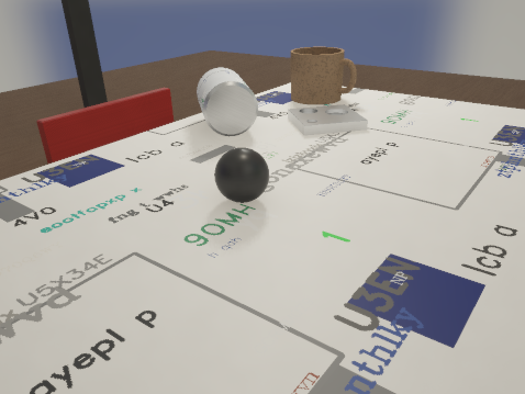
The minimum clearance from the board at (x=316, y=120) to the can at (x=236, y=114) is 60 mm.
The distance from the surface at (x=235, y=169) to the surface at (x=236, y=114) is 216 mm.
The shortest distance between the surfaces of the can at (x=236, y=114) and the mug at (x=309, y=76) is 105 mm.
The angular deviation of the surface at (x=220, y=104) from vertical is 0 deg.
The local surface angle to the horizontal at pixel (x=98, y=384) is 0 deg.
